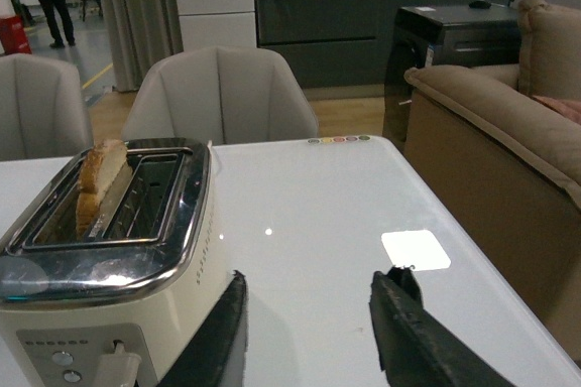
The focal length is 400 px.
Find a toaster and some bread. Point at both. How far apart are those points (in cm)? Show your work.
Toaster: pixel (95, 311), depth ≈ 25.4 cm
Bread: pixel (104, 161), depth ≈ 34.5 cm
Gap across the image ≈ 10.7 cm
Depth gap = 34.5 − 25.4 = 9.1 cm
Total distance = √(gap across the image² + depth gap²) = √(10.7² + 9.1²) = 14.0 cm
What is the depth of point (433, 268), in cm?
52.5
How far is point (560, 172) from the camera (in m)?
0.947
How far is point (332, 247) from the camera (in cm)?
57.5
